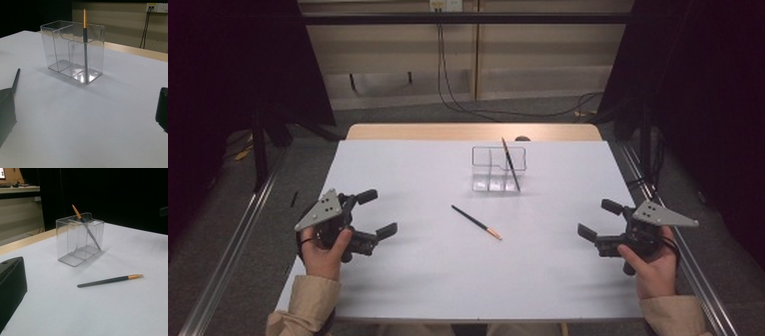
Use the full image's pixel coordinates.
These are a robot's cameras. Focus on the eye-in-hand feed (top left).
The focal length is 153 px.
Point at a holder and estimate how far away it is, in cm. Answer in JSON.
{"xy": [73, 51], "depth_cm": 28.0}
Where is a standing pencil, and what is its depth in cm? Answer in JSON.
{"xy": [85, 45], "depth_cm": 25.4}
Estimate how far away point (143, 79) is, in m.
0.301
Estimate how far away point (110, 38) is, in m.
1.600
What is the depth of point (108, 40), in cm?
163.0
